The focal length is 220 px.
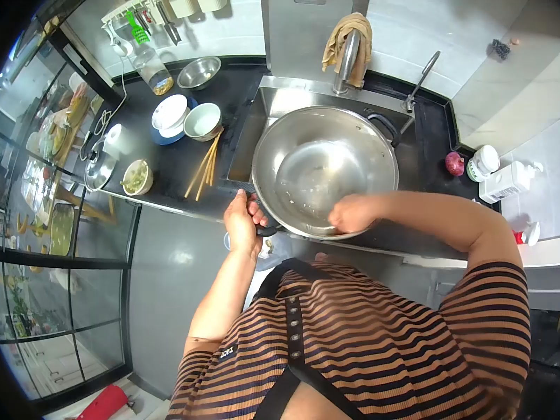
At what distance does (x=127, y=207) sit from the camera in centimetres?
131.8

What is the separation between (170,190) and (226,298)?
431mm

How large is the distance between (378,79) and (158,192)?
0.834 meters

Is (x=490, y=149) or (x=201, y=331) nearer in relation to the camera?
(x=201, y=331)

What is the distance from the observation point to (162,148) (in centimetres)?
65.2

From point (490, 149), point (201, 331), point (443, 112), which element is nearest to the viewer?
point (201, 331)

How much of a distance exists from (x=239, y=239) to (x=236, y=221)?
27mm

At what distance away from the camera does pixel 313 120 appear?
0.426 m

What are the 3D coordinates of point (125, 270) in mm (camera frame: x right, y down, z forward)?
(-1171, 445, 1267)

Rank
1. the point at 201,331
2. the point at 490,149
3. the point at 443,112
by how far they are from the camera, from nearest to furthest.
the point at 201,331 < the point at 490,149 < the point at 443,112

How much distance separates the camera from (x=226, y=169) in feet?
1.938

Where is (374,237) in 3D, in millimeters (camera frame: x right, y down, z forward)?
(250, 74, 533)

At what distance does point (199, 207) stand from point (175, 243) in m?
0.873

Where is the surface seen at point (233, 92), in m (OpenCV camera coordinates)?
(-0.169, -0.403, 0.658)

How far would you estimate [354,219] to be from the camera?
1.072ft

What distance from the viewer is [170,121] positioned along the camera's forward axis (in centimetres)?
60.6

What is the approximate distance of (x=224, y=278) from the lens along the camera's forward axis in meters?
0.324

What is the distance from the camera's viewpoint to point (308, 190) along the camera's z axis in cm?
48.2

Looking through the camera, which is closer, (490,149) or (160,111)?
(490,149)

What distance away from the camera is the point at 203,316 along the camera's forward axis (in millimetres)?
310

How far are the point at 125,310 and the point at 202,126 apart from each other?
1.548 meters

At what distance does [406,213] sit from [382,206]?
3.8 cm
